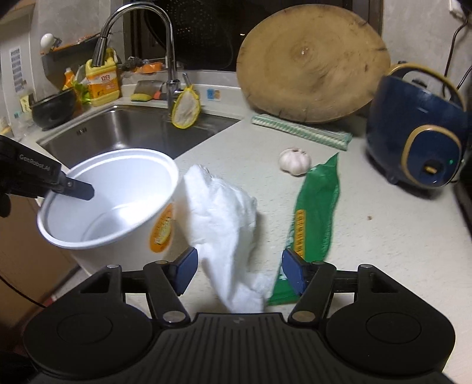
Would a gripper entering from the right border of the photo reach the dark blue rice cooker sooner than one entering from the left border?
yes
Would pushing the dark blue rice cooker toward the garlic bulb send it rightward in this image?
no
Would swinging the camera left bring the green wrapper closer to the middle of the image?
no
